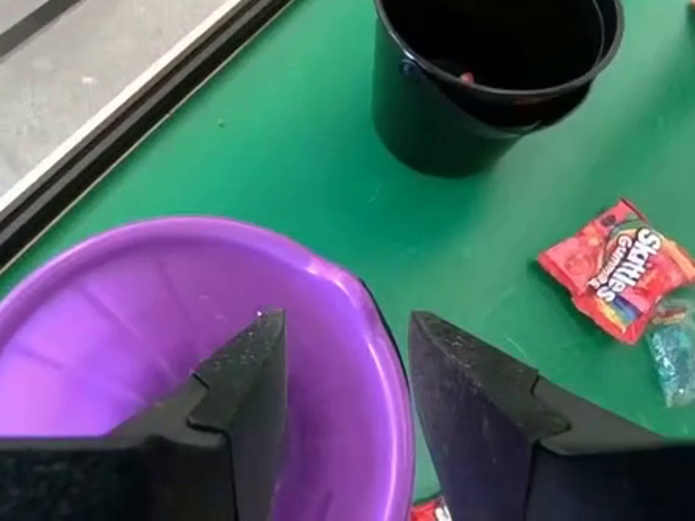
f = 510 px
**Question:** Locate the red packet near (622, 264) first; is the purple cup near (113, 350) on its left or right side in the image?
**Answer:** left

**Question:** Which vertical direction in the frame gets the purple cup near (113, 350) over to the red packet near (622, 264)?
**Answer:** up

